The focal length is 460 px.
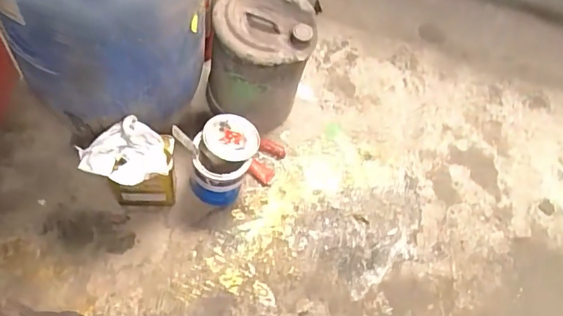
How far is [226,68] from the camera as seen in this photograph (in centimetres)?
134.3

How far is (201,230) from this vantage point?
4.559ft

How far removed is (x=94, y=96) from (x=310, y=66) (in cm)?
94.7

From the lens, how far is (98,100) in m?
1.118

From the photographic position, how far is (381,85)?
1721 millimetres

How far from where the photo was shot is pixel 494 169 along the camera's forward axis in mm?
1592

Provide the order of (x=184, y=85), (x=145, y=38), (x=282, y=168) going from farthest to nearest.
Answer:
1. (x=282, y=168)
2. (x=184, y=85)
3. (x=145, y=38)

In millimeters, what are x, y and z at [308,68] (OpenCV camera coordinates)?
(109, -356, 1842)

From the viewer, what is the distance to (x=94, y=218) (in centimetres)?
134.8

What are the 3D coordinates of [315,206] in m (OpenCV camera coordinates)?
(0.109, 0.155, 1.489)

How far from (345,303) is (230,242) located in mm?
384

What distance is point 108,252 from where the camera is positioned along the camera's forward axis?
131.1cm

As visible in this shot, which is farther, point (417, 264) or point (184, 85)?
point (417, 264)

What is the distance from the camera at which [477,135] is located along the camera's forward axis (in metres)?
1.643

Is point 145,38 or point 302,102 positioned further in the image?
point 302,102

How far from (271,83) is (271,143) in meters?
0.275

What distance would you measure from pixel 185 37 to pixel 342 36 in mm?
917

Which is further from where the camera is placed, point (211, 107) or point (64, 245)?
point (211, 107)

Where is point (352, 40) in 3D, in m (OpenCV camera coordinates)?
(0.280, -0.465, 1.822)

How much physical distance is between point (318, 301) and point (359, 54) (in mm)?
992

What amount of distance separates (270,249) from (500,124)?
95.4 cm

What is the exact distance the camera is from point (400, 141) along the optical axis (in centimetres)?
161.9

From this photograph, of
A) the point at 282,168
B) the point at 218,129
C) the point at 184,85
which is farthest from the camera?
the point at 282,168
